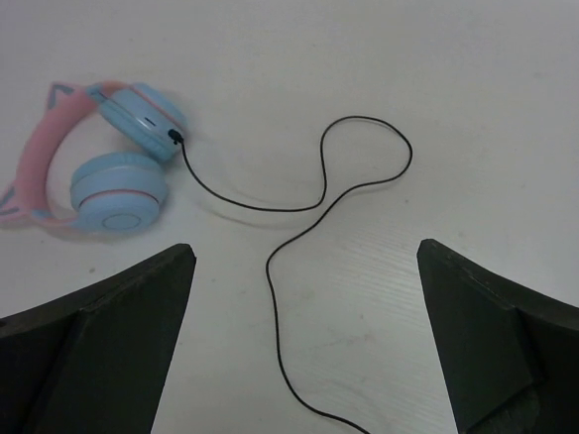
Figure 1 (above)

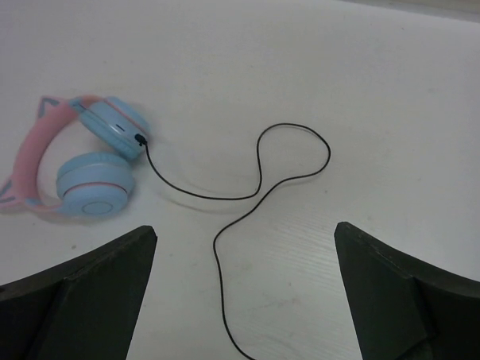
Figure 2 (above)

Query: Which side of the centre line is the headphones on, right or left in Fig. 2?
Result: Left.
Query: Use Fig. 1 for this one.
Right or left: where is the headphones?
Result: Left.
